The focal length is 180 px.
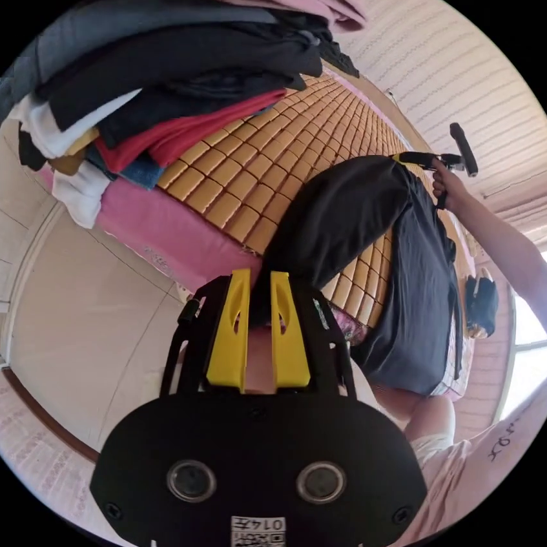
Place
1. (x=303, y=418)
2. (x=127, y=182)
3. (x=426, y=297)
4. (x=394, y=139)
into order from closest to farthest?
(x=303, y=418)
(x=127, y=182)
(x=426, y=297)
(x=394, y=139)

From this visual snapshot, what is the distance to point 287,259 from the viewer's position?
18.7 cm

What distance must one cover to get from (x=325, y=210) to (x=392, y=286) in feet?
0.581

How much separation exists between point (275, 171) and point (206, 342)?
22.2 cm

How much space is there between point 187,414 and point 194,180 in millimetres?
201

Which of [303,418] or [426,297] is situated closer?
[303,418]

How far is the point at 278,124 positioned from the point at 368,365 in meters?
0.429

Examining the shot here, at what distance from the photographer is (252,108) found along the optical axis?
176 millimetres

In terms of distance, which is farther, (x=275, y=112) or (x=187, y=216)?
(x=275, y=112)

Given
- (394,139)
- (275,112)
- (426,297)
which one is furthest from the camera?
(394,139)

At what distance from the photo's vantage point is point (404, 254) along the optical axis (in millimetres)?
318

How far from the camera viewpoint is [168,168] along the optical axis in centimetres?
15.9

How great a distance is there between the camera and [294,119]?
267mm

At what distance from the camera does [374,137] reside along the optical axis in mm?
426

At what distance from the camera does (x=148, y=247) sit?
179 mm

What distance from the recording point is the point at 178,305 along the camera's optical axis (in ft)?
2.207

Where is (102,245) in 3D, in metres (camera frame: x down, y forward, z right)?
(-0.114, 0.552, -0.722)

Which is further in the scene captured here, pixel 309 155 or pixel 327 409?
pixel 309 155

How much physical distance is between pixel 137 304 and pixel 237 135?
0.706 meters

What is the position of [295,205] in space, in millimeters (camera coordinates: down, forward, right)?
(-82, 213, 27)

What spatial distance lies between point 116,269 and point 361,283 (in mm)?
835

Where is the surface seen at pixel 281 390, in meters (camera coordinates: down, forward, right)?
(0.044, 0.060, 0.003)

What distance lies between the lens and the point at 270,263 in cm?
18.3
